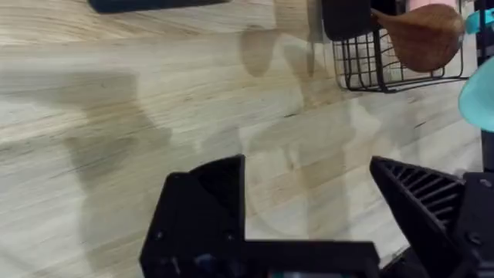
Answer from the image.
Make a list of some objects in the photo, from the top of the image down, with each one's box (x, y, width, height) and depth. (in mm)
- wooden spoon: [372, 4, 93, 69]; 291 mm
- black wire basket: [333, 26, 136, 67]; 563 mm

